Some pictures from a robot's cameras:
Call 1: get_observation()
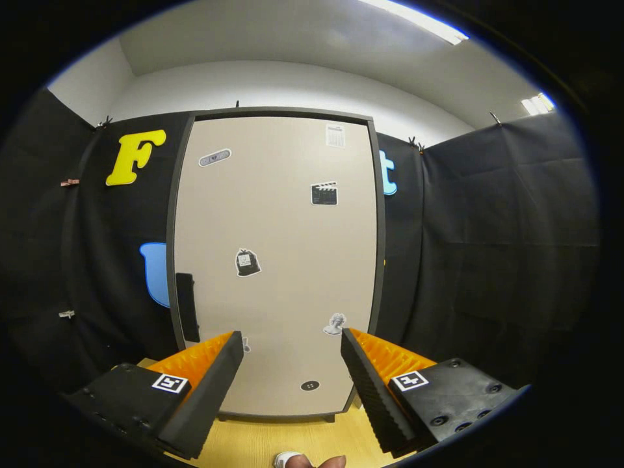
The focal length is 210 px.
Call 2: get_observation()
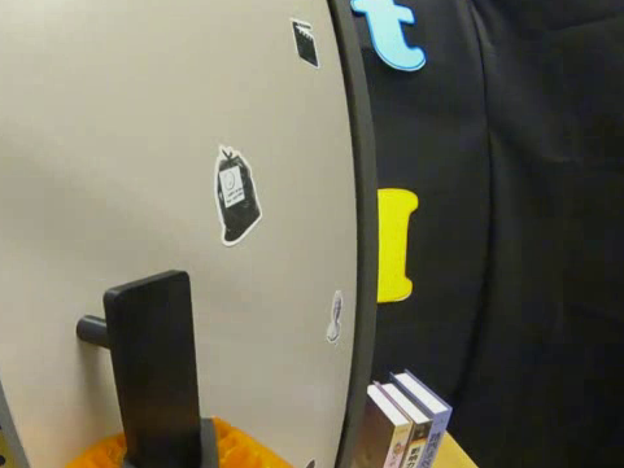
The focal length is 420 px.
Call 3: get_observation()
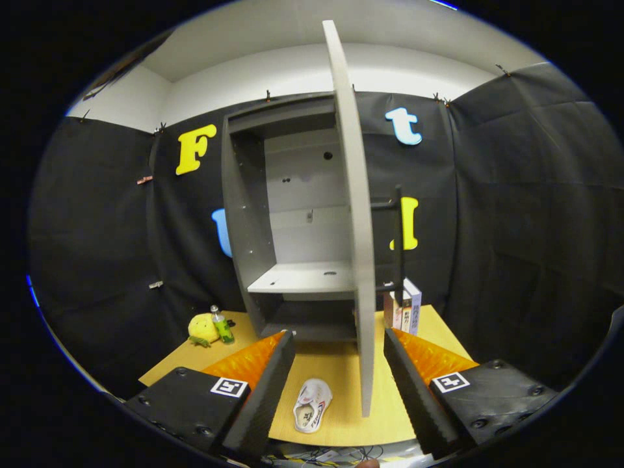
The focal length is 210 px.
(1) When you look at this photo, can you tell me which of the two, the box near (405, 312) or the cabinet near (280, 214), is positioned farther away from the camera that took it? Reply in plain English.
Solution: Given the box near (405, 312) and the cabinet near (280, 214), the farther one from the lens is the cabinet.
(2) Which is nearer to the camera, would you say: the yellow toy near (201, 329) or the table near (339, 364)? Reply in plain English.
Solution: Of the yellow toy near (201, 329) and the table near (339, 364), the lower depth value goes to the table.
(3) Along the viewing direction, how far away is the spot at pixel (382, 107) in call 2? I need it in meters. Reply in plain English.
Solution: Looking through the camera, the spot at pixel (382, 107) in call 2 is about 0.956 meters away.
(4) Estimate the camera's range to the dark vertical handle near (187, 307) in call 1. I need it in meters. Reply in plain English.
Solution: The depth of the dark vertical handle near (187, 307) in call 1 is 0.309 meters.
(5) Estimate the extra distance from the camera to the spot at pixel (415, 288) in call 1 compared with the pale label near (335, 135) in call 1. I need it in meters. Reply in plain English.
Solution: Depth-wise, the spot at pixel (415, 288) in call 1 exceeds the pale label near (335, 135) in call 1 by 0.670 meters.
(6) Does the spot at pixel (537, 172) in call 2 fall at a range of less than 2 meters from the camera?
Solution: Yes.
